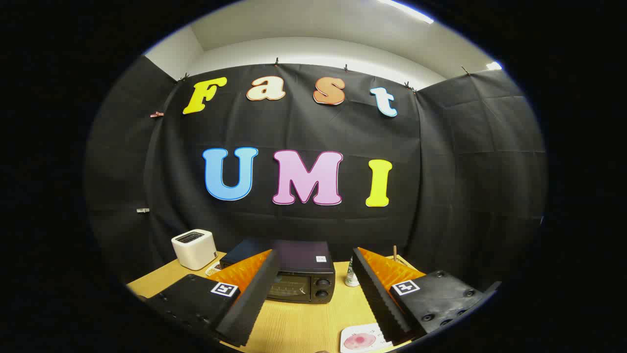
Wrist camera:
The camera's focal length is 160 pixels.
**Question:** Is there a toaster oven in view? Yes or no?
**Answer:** yes

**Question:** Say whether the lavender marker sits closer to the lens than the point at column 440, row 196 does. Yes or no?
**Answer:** I can't see the lavender marker here.

